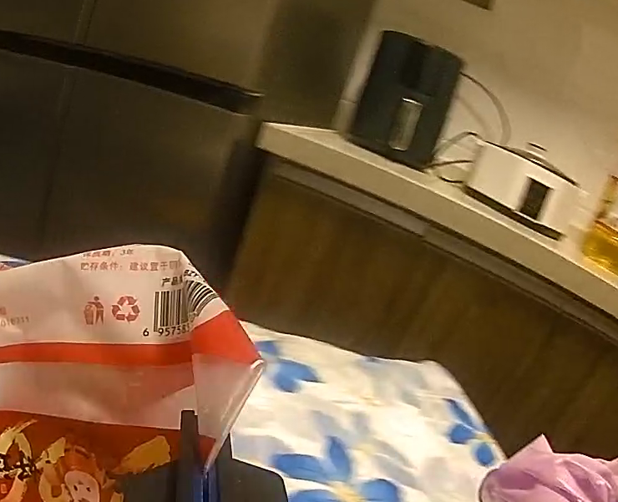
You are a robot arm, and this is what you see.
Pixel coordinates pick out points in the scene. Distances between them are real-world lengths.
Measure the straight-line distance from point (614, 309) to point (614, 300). 0.7in
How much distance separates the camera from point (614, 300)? 32.3in
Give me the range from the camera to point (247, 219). 39.6in
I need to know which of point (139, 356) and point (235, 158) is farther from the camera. Point (235, 158)
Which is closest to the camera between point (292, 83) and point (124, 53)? Point (124, 53)
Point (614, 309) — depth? 32.4in
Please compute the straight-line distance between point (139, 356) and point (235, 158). 30.2in
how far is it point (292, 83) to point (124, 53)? 13.0in
